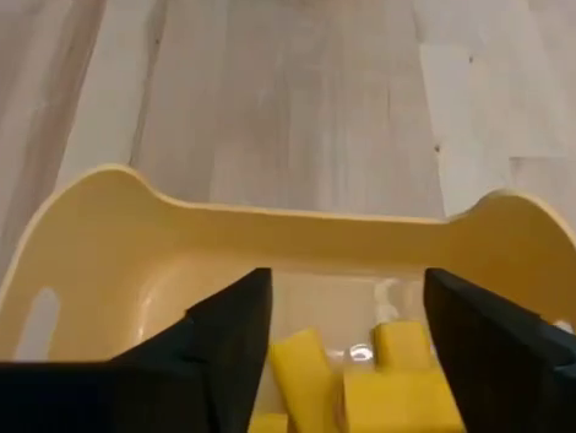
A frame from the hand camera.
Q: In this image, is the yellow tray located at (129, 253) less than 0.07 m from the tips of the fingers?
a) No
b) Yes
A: a
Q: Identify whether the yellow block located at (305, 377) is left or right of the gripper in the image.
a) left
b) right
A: a
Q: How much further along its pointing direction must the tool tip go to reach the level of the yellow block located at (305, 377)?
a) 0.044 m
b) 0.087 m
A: a
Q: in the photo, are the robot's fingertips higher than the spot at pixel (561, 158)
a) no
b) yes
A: a
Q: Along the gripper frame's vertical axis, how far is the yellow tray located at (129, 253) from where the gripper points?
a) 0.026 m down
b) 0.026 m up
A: a
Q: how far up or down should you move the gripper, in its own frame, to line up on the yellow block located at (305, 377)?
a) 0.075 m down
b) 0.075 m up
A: a
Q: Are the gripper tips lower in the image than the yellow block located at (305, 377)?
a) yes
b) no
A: b
